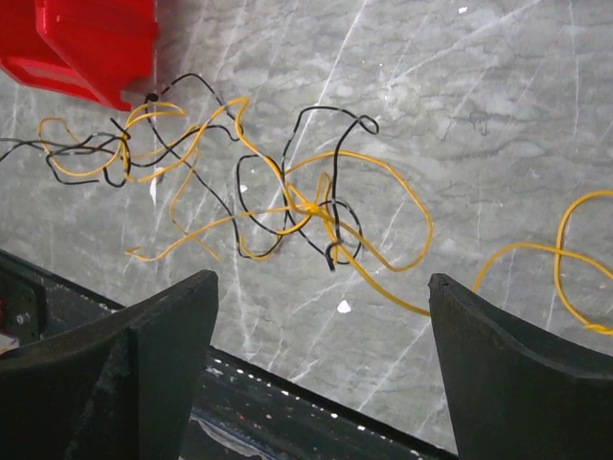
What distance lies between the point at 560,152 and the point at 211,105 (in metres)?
0.218

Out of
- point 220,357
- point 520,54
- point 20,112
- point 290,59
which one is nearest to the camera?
point 520,54

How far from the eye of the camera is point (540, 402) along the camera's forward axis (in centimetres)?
6.3

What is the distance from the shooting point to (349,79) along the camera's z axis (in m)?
0.236

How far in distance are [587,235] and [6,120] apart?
493 millimetres

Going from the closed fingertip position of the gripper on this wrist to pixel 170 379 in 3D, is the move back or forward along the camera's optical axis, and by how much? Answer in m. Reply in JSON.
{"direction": "back", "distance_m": 0.040}

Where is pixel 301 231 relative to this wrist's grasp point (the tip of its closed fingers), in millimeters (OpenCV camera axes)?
(-9, -17, 125)

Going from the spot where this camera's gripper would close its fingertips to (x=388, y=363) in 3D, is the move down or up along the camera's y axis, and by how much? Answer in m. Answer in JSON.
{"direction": "down", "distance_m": 0.067}

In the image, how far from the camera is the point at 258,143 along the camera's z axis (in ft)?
0.909

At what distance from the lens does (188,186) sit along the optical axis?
12.45 inches

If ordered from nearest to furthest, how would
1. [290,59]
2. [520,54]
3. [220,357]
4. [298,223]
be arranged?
[520,54]
[290,59]
[298,223]
[220,357]

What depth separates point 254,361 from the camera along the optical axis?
321mm

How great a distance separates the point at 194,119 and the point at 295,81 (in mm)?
86

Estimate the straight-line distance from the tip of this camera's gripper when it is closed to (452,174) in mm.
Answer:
111

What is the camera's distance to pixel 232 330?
1.067 ft

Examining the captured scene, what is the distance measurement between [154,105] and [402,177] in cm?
19.6

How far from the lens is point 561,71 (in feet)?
0.601

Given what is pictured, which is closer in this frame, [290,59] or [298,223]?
[290,59]

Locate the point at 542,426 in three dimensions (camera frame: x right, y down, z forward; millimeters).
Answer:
(37, 31, 63)

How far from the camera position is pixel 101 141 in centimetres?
35.5

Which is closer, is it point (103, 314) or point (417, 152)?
point (417, 152)

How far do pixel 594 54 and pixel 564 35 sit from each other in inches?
0.61

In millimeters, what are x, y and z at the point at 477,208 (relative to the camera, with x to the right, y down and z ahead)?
(91, -12, 215)

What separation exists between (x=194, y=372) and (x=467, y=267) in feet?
0.518

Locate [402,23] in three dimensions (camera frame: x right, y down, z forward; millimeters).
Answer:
(51, -109, 215)

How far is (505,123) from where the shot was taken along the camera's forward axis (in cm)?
20.0
